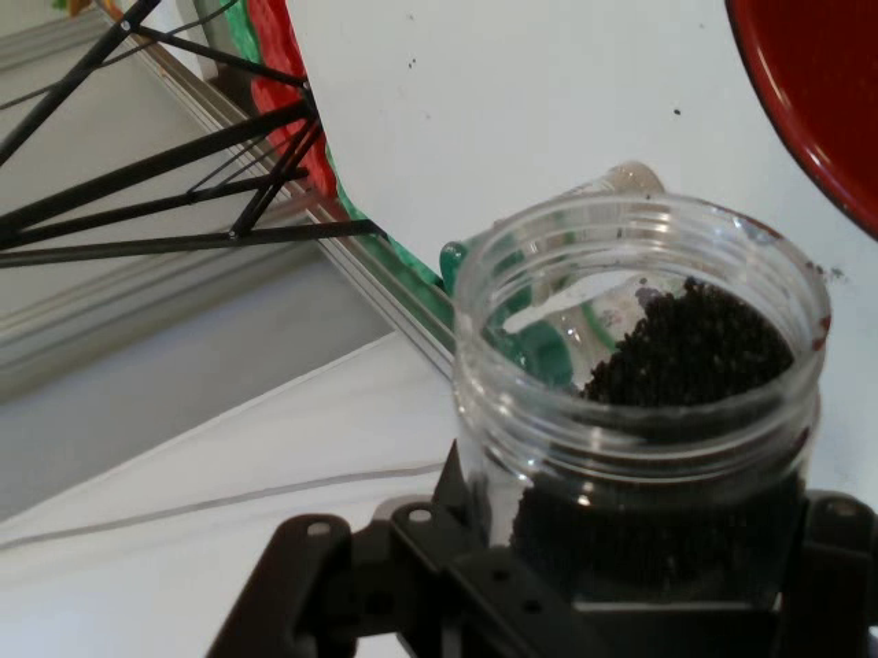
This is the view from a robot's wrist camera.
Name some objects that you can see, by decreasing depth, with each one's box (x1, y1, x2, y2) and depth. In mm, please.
- black metal rack: [0, 0, 380, 267], 924 mm
- red plate: [727, 0, 878, 239], 219 mm

